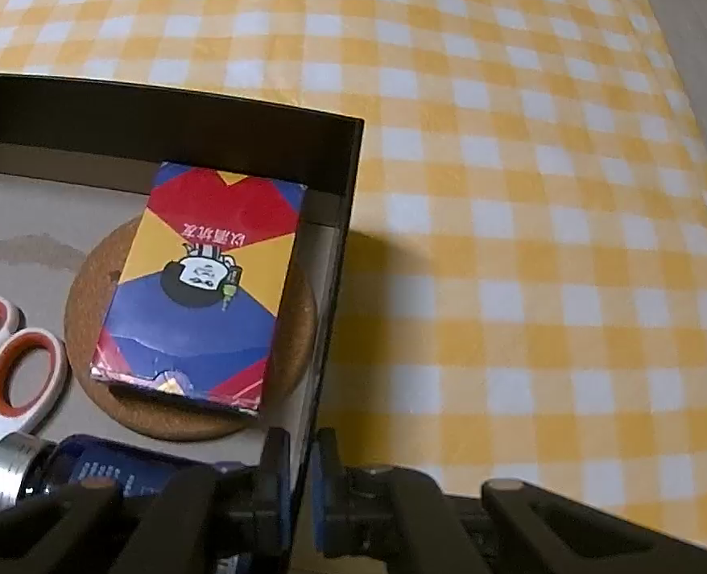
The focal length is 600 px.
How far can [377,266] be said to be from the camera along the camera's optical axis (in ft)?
0.828

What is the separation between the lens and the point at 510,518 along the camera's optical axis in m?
0.078

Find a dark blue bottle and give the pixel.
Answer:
(100, 471)

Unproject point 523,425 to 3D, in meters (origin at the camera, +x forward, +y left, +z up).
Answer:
(0.230, -0.069, -0.055)

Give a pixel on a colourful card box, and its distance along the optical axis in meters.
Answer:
[204,288], 0.206 meters

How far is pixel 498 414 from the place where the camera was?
23.1 centimetres

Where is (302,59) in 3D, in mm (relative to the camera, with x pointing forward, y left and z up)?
(298, 25, 119)

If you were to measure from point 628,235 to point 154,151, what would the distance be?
224 millimetres

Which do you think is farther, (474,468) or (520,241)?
(520,241)

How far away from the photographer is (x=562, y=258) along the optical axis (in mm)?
266

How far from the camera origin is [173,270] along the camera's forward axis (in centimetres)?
20.8

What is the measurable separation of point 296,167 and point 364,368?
0.082m

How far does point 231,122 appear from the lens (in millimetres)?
209

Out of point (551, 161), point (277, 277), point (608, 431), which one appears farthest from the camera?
point (551, 161)

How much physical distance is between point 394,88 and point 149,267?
0.162 m

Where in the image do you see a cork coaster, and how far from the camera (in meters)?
(163, 419), 0.204 meters

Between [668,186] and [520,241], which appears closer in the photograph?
[520,241]

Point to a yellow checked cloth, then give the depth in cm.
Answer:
(453, 55), 31.6 cm

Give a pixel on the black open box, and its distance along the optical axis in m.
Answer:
(139, 107), 0.206 m

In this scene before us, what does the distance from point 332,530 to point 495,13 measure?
0.341 metres

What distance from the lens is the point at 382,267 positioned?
25.2 centimetres

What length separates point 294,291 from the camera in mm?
223
